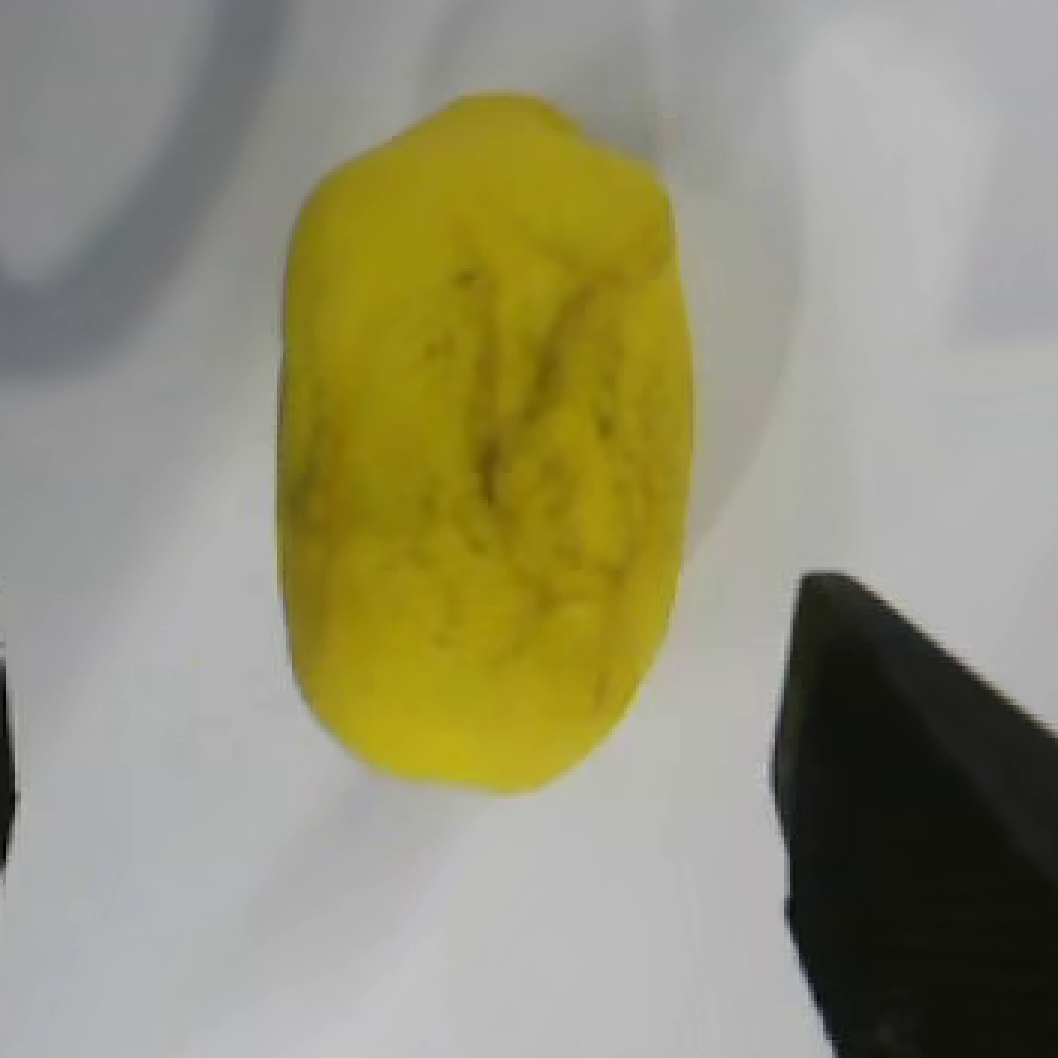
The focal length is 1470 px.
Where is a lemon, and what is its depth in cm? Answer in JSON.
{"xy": [483, 441], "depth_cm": 13.6}
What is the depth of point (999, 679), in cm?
17.0
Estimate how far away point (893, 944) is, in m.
0.096
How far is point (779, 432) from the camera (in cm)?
17.2
